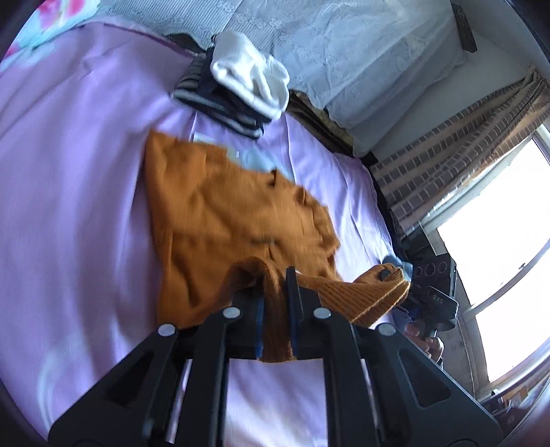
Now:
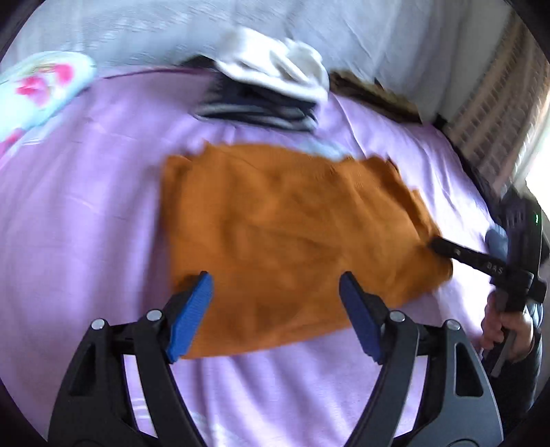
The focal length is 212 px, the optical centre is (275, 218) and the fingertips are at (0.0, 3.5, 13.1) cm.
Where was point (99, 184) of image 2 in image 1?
[90, 134]
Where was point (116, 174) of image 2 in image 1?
[103, 128]
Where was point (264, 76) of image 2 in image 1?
[241, 86]
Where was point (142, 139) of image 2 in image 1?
[127, 103]
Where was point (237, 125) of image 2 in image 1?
[201, 116]
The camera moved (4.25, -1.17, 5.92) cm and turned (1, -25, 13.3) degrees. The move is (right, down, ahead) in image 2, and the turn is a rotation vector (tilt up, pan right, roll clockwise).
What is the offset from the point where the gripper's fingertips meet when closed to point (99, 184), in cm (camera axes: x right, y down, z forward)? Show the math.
Same point in image 1: (90, 134)
Lens distortion: too large to triangulate
Depth by eye ~ 14.5 cm
Right of the camera ~ -16.3 cm
Down from the camera ~ -3.2 cm
Offset = (right, down, depth) - fingertips = (-16.3, -3.2, 14.5) - (0.0, 3.5, 13.1) = (-16.3, -6.7, 1.4) cm
If I closed now, would that point be between the fingertips? no
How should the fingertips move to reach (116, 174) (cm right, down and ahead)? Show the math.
Same point in image 1: (103, 128)
Lens distortion: too large to triangulate
Depth by eye ~ 16.4 cm
Right of the camera ~ -15.9 cm
Down from the camera ~ -4.5 cm
Offset = (right, down, depth) - fingertips = (-15.9, -4.5, 16.4) - (0.0, 3.5, 13.1) = (-15.9, -8.0, 3.3) cm
If I closed now, would that point be between the fingertips? no
